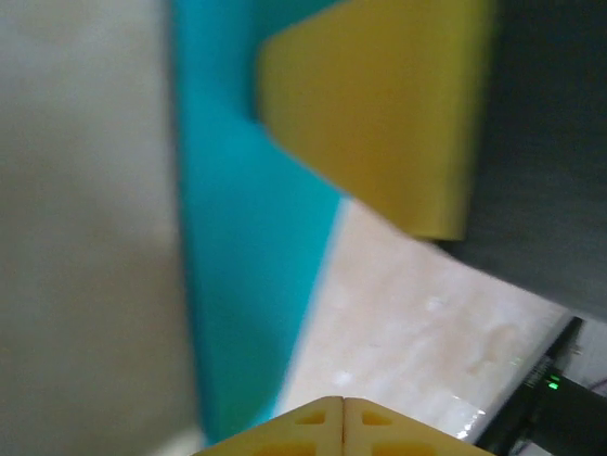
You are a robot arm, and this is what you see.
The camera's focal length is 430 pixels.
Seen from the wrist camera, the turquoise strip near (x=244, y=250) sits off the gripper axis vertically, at 38 millimetres up.
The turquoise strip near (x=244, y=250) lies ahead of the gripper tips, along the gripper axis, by 6 millimetres.
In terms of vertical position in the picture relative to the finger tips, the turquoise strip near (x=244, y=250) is further up.
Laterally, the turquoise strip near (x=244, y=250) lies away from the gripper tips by 19 millimetres left.
